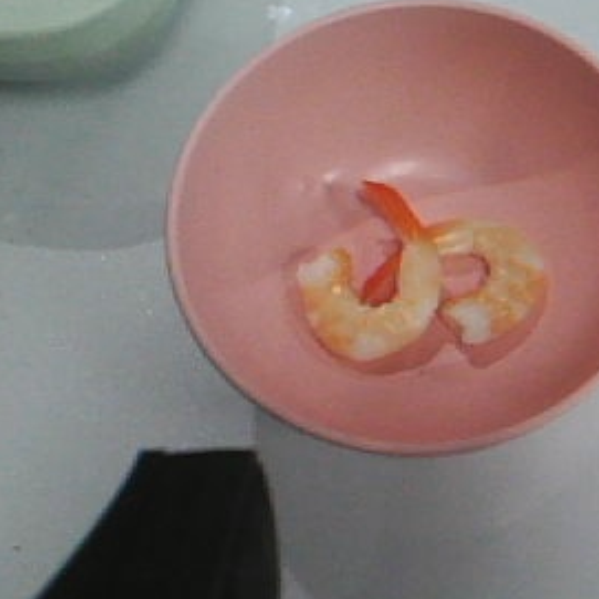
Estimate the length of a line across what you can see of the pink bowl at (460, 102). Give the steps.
Real size ~ 13.3 cm
Edges: (250, 395), (589, 56)
Size in the image = sqrt((589 - 250)**2 + (395 - 56)**2) = 479 px
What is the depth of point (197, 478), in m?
0.101
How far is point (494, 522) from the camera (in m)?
0.309
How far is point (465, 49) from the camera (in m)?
0.323
